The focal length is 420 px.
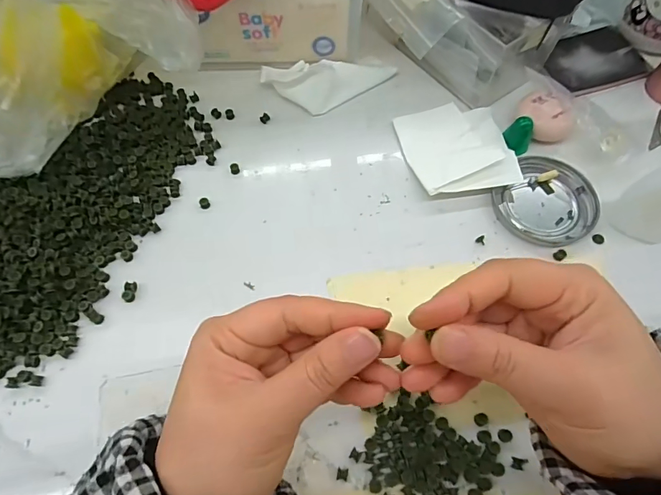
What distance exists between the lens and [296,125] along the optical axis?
1.221ft

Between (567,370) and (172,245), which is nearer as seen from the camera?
(567,370)

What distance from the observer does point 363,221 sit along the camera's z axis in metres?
0.332

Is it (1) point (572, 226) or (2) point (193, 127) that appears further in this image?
(2) point (193, 127)

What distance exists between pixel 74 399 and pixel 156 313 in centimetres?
7.2

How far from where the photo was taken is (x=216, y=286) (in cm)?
30.7

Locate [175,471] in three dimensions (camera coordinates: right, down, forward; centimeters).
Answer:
(-6.1, 8.9, 16.7)

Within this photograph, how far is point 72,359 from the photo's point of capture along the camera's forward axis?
28.4 cm

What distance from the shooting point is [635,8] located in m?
0.396

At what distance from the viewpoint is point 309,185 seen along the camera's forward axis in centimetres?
34.6

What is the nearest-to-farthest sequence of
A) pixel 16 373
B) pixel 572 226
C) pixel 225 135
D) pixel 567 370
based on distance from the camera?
pixel 567 370 → pixel 16 373 → pixel 572 226 → pixel 225 135

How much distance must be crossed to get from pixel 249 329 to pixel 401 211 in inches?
7.44

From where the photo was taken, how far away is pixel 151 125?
0.366 meters

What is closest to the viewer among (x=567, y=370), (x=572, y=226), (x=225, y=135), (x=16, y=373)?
(x=567, y=370)

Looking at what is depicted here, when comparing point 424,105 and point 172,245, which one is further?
point 424,105

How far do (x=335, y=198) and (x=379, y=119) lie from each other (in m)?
0.090

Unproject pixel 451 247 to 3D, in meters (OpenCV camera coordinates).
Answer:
(0.092, 0.000, 0.319)

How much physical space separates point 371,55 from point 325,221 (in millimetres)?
190

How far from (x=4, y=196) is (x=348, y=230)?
265mm

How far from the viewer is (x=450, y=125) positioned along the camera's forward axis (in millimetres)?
367

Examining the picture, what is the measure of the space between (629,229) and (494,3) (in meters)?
0.213

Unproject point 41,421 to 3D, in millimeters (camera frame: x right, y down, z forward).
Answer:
(-184, 111, 268)

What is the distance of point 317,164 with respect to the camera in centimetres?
35.5
